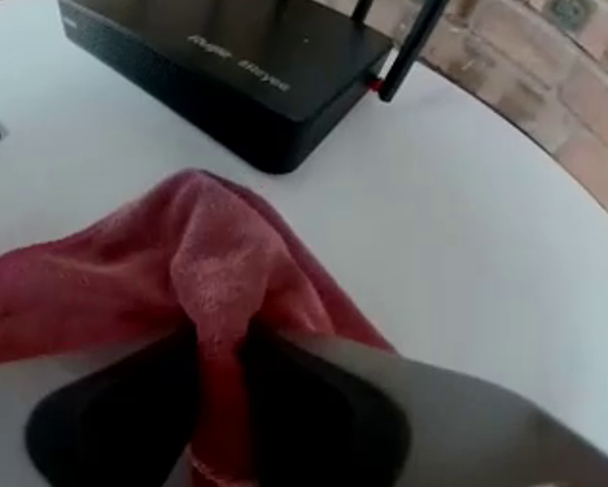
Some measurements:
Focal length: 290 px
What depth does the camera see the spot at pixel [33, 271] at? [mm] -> It's roughly 92 mm from the lens.
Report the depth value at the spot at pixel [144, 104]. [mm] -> Its depth is about 154 mm.
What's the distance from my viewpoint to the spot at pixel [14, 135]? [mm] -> About 111 mm.
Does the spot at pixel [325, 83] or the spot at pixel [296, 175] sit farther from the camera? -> I think the spot at pixel [296, 175].
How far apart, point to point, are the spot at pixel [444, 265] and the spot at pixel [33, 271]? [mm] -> Straight line: 215 mm.
